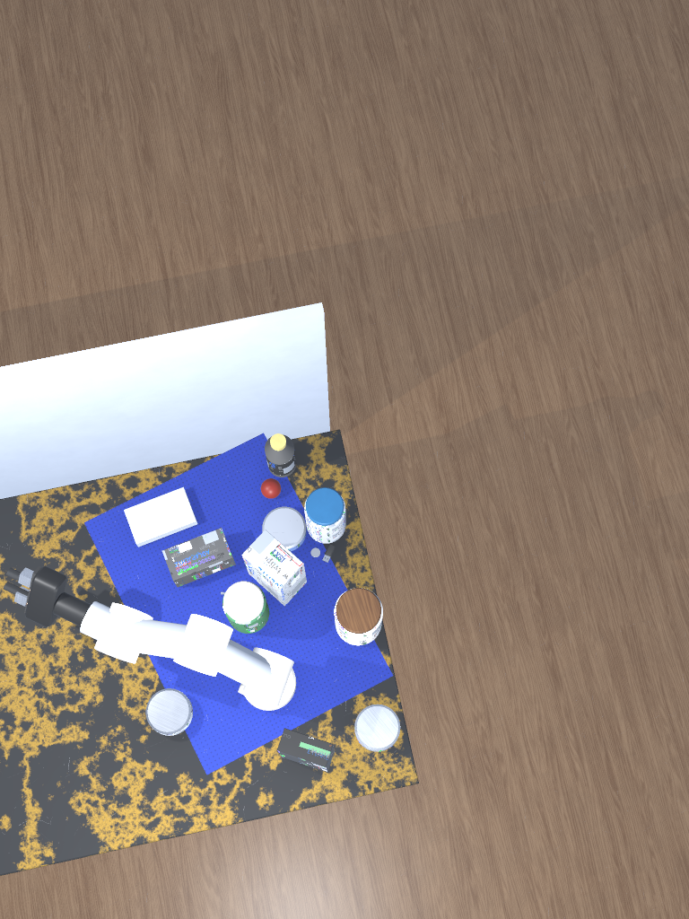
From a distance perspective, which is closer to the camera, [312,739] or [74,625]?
[312,739]

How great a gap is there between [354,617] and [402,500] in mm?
981

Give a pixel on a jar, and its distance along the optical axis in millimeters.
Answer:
(246, 607), 2496 millimeters

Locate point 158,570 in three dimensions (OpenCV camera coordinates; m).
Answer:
(-0.362, 0.215, 2.654)

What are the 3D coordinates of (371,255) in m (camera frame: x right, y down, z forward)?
(0.073, -0.542, 3.626)

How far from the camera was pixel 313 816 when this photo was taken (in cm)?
322.7

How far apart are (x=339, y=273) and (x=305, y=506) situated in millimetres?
1214

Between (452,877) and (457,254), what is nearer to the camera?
(452,877)

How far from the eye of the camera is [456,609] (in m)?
3.362

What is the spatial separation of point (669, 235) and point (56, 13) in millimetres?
1807

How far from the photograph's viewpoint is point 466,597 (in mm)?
3370

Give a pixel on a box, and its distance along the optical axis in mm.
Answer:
[274, 567], 2472 mm

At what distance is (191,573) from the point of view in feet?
8.479

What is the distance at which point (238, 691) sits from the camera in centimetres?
248.4

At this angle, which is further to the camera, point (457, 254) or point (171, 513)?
point (457, 254)

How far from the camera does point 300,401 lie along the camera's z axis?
311.5 centimetres

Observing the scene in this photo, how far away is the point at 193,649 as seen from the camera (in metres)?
2.310

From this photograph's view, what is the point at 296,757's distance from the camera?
241.4cm

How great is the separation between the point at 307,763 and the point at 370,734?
13.7 cm
